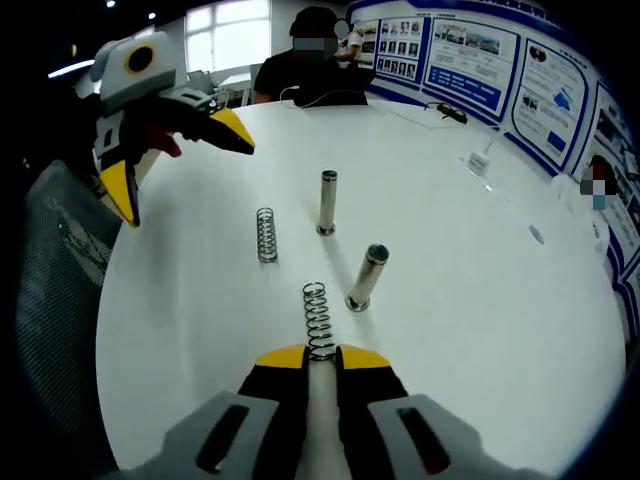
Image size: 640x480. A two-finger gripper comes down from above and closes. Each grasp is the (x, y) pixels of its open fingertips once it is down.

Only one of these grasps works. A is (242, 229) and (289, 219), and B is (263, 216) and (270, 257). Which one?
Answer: A

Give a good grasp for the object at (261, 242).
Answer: [[245, 238], [287, 231]]

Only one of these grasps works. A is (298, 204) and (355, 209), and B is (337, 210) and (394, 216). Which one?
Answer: A

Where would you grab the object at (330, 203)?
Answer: [[307, 201], [347, 212]]

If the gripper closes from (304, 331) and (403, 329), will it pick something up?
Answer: No

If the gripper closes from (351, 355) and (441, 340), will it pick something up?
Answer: No

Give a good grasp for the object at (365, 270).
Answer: [[319, 287], [404, 278]]

